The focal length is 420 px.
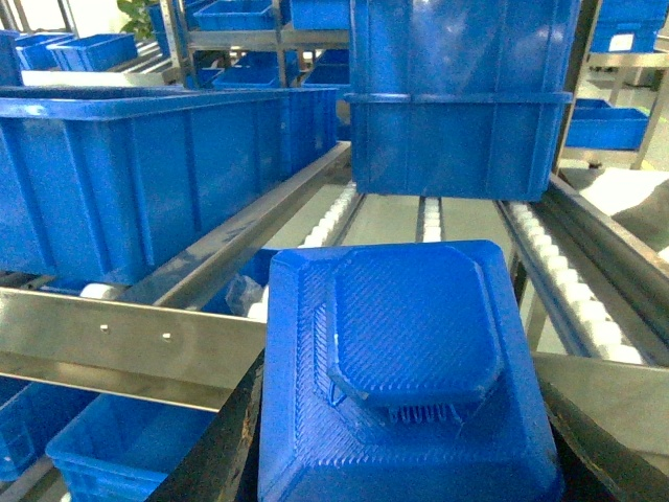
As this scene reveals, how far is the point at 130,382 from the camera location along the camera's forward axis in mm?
366

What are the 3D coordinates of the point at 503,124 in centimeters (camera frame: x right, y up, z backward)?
(25.3, 21.9, -67.0)

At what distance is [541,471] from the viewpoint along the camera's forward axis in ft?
0.20

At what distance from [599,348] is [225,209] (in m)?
0.47

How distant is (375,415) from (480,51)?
70.4cm

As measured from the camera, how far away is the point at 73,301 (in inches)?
13.35

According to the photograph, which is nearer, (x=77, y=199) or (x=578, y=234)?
(x=77, y=199)

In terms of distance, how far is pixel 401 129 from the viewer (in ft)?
2.33

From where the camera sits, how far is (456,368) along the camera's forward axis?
2.44 inches

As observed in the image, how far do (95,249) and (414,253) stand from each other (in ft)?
1.29

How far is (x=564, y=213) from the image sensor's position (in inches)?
25.50

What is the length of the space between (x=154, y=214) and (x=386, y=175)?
44.5 centimetres

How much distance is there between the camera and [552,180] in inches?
28.30

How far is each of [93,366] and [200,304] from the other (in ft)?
0.34

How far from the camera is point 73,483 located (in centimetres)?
68.4

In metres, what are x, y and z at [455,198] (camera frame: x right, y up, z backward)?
(0.194, 0.112, -0.739)

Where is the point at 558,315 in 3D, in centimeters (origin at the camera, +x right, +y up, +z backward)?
(20.7, -5.1, -40.7)

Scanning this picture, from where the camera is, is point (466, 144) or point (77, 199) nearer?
point (77, 199)

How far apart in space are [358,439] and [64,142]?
0.40 meters

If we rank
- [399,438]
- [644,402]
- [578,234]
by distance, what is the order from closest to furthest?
1. [399,438]
2. [644,402]
3. [578,234]

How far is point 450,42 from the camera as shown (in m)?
0.65

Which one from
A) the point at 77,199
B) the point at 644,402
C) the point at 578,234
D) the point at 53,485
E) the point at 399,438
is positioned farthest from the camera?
the point at 53,485

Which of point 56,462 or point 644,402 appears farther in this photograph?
point 56,462
